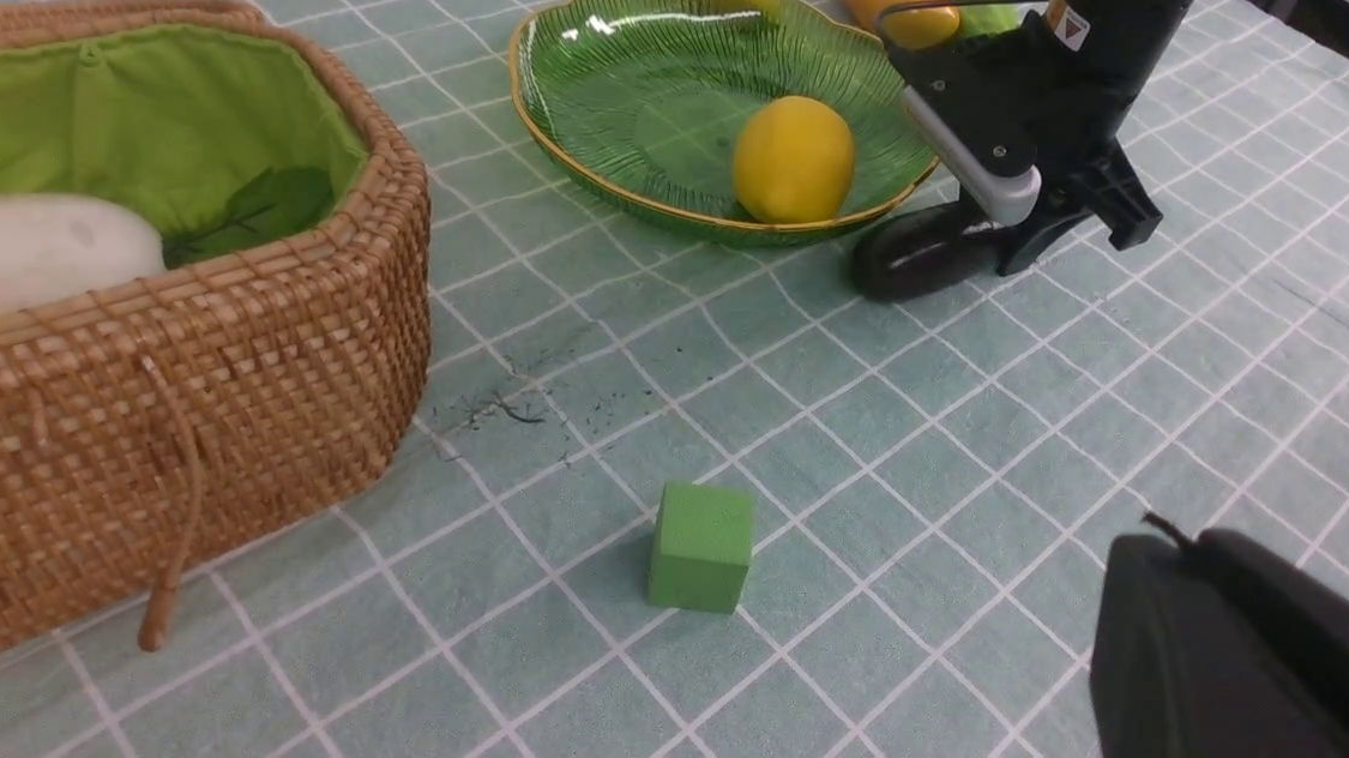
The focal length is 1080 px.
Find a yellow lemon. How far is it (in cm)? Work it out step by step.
Location: (794, 148)
Edge pixels: (794, 96), (794, 222)
Size in pixels = 222 - 96 = 126 px
Actual size ≈ 6.7 cm
Depth = focal length × actual size / size in pixels = 1080 × 6.7 / 126 = 57.4 cm
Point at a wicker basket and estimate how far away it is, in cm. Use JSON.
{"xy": [203, 390], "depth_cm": 34.0}
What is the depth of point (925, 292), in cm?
57.7
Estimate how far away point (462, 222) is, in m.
0.576
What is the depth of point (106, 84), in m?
0.412
